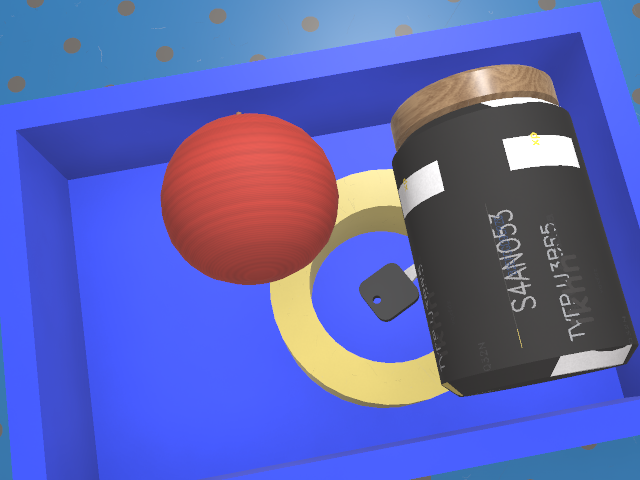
Prompt: How far away does the jar @ [506, 233] sit from the point where this was shot?
Response: 0.278 m

Prompt: Depth estimate for the key @ [390, 291], please.
Response: 0.353 m

Prompt: what is distance of pixel [615, 19] to the camera
Response: 0.445 m

Prompt: What's the front-to-back distance from pixel [278, 169] to pixel [383, 118], relative to the camera?
Response: 0.124 m

Prompt: Tell me the distance from the camera to pixel [254, 42].
Response: 0.444 m

Prompt: Depth ordering question: pixel [280, 75] in front of pixel [130, 250] relative to the camera? Write 1 for yes and 0 for no.
Response: 1

Prompt: How far off is pixel [393, 219] from whoever took this picture?
Response: 0.387 m

